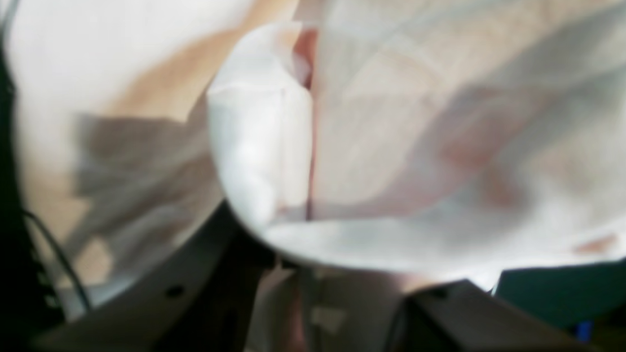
camera depth of pixel x=105, y=89: 11.8 centimetres
farther target (pixel x=435, y=317, pixel x=92, y=84): pixel x=92, y=84
measured depth of pixel x=189, y=33: 12.3 centimetres
pixel x=159, y=188 z distance from camera: 13.5 centimetres
pixel x=18, y=119 depth value: 11.2 centimetres
pixel x=169, y=136 observed depth: 13.1 centimetres
pixel x=435, y=317 ↔ pixel x=18, y=119 distance: 15.0 centimetres
